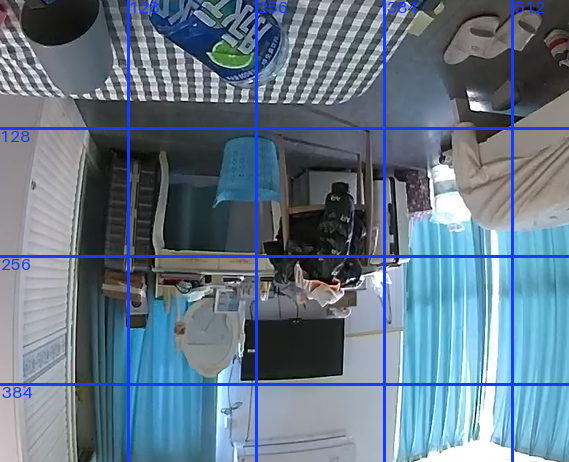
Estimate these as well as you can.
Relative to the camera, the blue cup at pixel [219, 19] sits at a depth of 0.26 m.
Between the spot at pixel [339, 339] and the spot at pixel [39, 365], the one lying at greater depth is the spot at pixel [339, 339].
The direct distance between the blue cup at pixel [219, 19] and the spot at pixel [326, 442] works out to 3.18 m.
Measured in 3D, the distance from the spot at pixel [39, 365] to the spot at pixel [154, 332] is 1.31 m.
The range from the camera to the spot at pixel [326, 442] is 2.87 m.
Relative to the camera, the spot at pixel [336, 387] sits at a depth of 3.02 m.
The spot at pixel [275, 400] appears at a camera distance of 2.88 m.
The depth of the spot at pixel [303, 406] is 2.93 m.
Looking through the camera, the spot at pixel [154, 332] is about 2.68 m away.
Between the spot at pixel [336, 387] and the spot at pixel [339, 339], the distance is 0.41 m.
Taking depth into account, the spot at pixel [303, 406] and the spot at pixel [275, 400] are 0.22 m apart.
